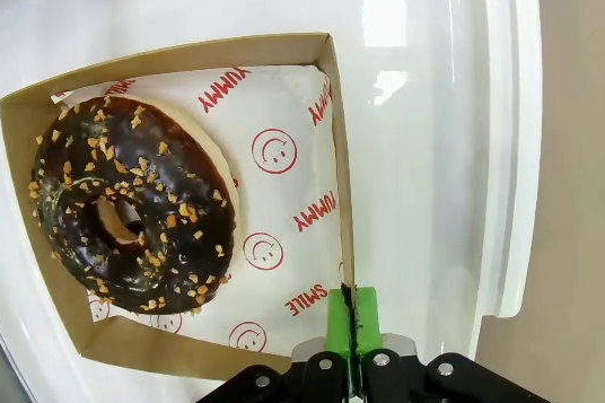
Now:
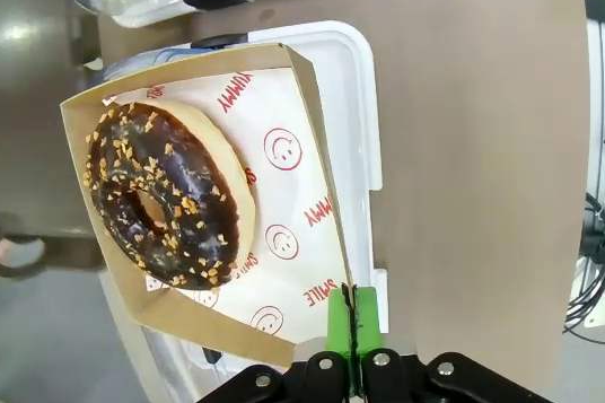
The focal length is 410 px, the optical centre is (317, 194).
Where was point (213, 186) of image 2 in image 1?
moved
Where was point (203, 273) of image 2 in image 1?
moved
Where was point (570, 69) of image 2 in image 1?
out of view
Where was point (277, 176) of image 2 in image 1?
moved
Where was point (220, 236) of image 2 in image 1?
moved
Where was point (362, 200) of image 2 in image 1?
[454, 330]
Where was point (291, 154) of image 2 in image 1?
moved
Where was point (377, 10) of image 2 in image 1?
out of view
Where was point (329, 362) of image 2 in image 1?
on the gripper
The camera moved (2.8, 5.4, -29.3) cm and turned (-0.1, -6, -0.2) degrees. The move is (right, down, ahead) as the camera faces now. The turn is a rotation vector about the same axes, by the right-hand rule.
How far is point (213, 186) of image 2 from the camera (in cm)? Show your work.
In image 1: it moved, so can't triangulate
Estimated depth ≈ 14.5 cm
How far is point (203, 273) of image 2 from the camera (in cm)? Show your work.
In image 1: it moved, so can't triangulate
Estimated depth ≈ 16.4 cm
